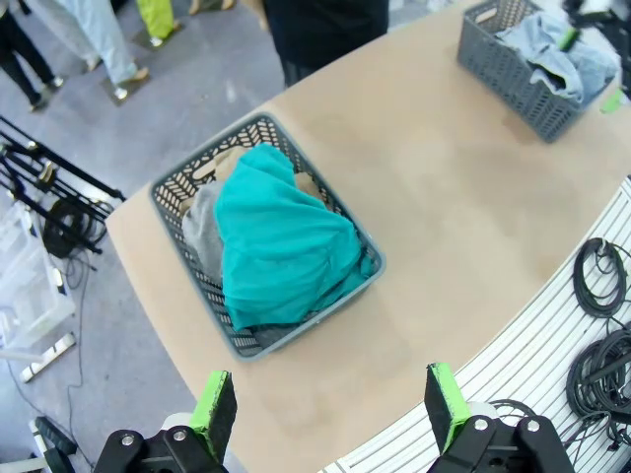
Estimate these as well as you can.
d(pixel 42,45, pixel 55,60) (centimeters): 51
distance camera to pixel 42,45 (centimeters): 230
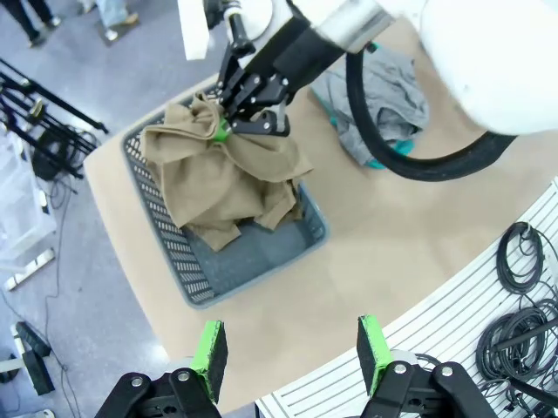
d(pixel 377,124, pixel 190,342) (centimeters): 51
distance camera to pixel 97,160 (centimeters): 60
